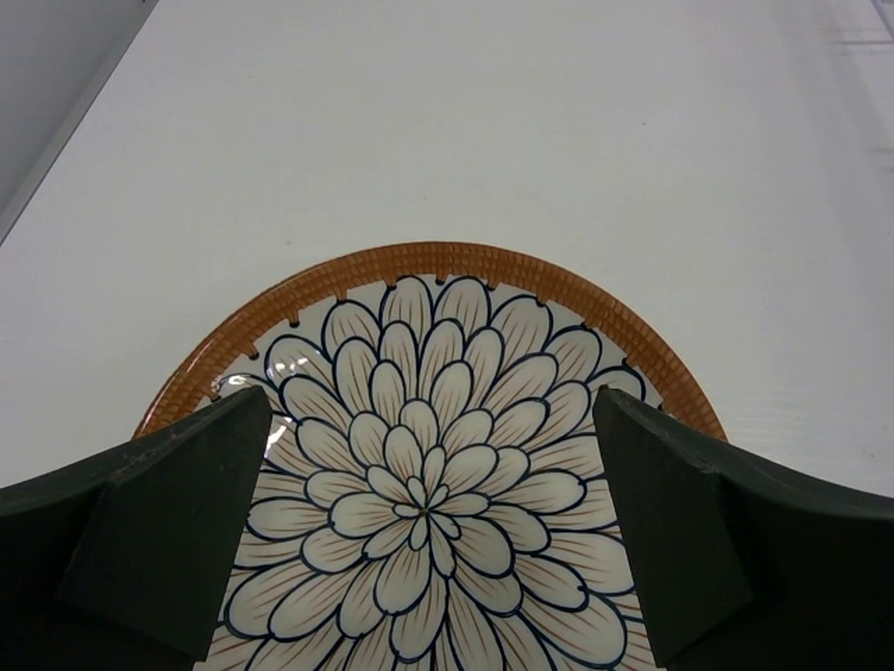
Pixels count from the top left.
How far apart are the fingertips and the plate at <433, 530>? 2.6 inches
